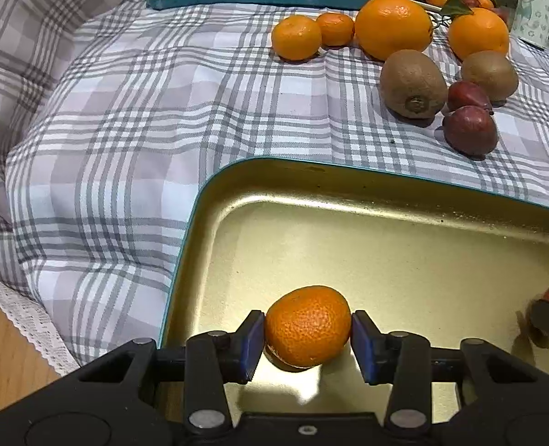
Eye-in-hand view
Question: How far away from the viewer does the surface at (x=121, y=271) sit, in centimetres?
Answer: The distance from the camera to the surface at (x=121, y=271) comes out to 22.3 cm.

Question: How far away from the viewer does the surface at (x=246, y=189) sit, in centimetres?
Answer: The distance from the camera to the surface at (x=246, y=189) comes out to 21.3 cm.

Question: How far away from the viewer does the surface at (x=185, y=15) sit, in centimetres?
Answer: The distance from the camera to the surface at (x=185, y=15) comes out to 34.1 cm.

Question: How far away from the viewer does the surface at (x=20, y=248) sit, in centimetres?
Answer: The distance from the camera to the surface at (x=20, y=248) comes out to 23.2 cm.

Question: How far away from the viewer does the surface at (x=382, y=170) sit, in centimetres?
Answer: The distance from the camera to the surface at (x=382, y=170) comes out to 19.8 cm.

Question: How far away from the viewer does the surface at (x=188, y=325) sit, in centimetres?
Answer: The distance from the camera to the surface at (x=188, y=325) comes out to 17.0 cm.

